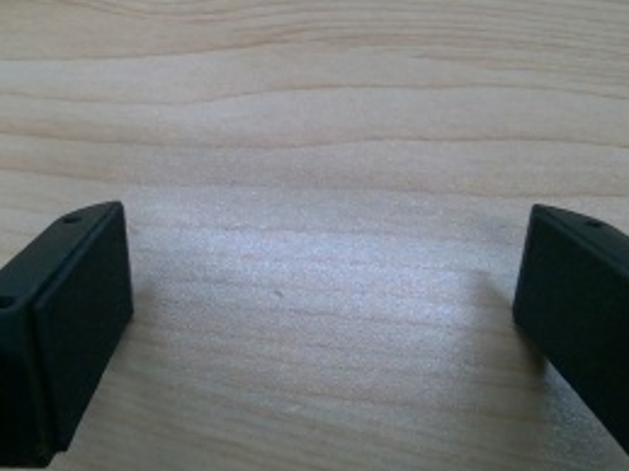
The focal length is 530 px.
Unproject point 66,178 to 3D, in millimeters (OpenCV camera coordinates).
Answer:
(-54, -13, 112)

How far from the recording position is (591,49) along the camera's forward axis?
0.456 ft

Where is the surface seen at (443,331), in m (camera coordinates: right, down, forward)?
(0.024, 0.018, 0.103)

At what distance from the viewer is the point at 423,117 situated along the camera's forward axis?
0.413ft

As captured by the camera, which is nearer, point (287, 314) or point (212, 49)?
point (287, 314)

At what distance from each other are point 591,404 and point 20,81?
135 mm

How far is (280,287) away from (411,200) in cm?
3.5

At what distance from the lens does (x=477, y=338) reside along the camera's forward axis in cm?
10.3

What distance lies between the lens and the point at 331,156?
0.119 meters

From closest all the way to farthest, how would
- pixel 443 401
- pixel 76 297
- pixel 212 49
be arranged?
pixel 76 297, pixel 443 401, pixel 212 49

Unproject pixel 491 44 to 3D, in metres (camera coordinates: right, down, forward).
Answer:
(0.046, -0.049, 0.138)

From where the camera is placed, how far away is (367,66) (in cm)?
13.2

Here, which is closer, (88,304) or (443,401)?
(88,304)

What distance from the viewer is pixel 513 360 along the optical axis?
102 mm

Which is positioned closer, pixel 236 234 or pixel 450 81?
pixel 236 234

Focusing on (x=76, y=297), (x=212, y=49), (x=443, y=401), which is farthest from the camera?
(x=212, y=49)

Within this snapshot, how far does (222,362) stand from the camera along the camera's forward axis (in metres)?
0.098

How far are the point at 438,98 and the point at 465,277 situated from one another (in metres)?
0.046

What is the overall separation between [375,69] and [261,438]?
0.089 metres

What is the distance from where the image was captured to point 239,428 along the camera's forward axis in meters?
0.093

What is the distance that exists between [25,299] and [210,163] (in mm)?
63

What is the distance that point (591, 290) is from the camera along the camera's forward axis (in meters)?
0.076

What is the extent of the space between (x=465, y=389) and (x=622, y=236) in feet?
0.125
